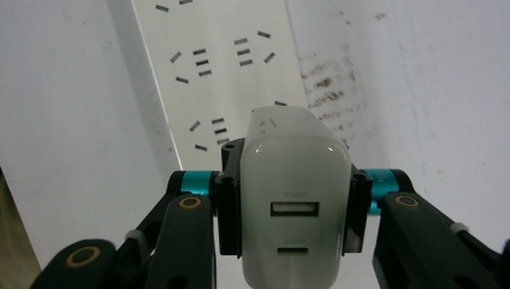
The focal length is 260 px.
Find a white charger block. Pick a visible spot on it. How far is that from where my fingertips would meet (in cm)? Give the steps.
Where the fingertips would meet: pixel (275, 159), depth ~ 11.2 cm
White charger block: pixel (295, 159), depth ~ 7.1 cm
Ahead = object depth - fingertip depth = 7.1 - 11.2 = -4.1 cm
Right of the fingertips ~ 0.2 cm
Down from the fingertips ~ -0.2 cm
Distance = sqrt(ahead**2 + right**2 + down**2) = sqrt((-4.1)**2 + 0.2**2 + (-0.2)**2) = 4.1 cm
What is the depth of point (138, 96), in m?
0.184
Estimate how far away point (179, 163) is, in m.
0.163
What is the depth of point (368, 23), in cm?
18.3
